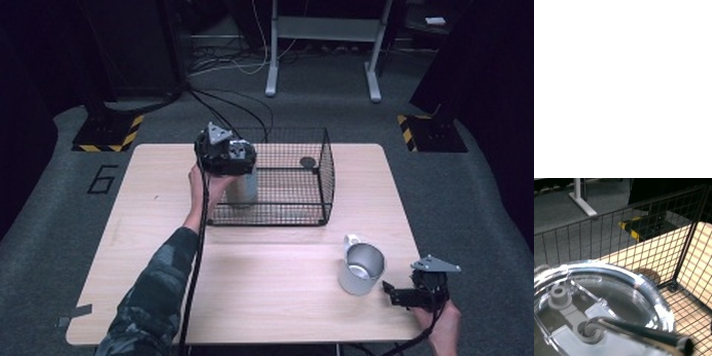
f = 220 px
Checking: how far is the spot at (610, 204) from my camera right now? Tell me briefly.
Roughly 203.9 cm from the viewpoint.
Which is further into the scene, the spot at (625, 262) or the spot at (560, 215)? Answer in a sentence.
The farther one is the spot at (560, 215).
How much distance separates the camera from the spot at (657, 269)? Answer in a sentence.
I'd estimate 41.8 cm.
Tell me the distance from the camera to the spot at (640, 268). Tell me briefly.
Estimated at 42.0 cm.
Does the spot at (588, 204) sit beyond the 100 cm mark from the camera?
Yes
